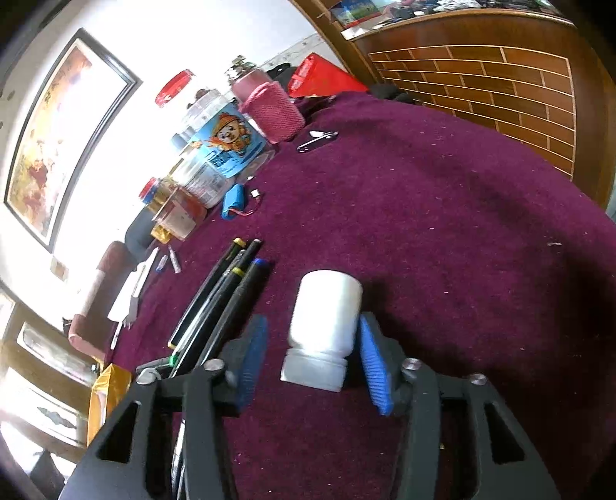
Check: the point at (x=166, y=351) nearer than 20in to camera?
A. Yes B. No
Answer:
A
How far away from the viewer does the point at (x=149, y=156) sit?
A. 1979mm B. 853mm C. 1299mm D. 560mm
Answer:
C
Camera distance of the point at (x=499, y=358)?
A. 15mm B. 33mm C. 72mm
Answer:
C
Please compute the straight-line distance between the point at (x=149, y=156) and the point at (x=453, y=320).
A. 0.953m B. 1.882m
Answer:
B
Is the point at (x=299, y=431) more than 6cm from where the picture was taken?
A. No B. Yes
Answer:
B
